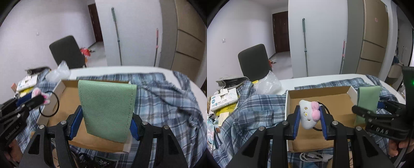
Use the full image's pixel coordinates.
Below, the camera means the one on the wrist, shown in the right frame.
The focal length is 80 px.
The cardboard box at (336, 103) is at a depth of 26 centimetres.
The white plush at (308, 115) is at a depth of 11 centimetres.
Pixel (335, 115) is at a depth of 23 centimetres.
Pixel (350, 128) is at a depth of 7 centimetres.
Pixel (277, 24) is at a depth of 262 centimetres.
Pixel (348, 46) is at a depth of 109 centimetres.
